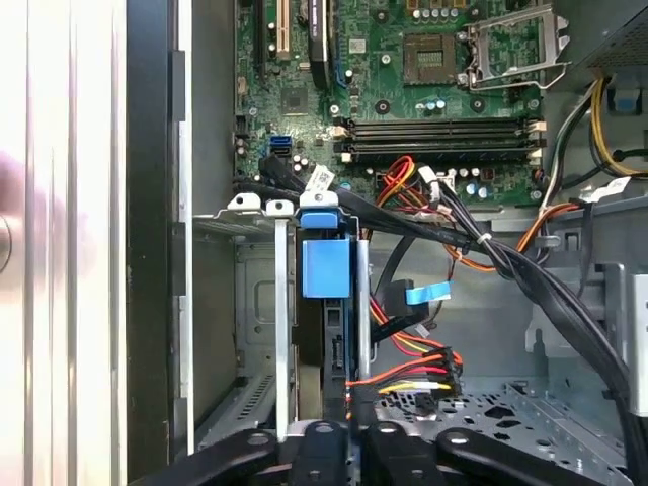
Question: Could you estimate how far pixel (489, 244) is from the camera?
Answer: 256 millimetres

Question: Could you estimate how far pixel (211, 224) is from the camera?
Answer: 228 millimetres

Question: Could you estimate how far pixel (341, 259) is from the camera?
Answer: 182 millimetres

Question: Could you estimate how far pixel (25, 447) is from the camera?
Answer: 353 millimetres

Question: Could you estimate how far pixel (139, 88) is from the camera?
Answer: 171 millimetres

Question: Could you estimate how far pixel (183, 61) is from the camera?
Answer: 177 millimetres

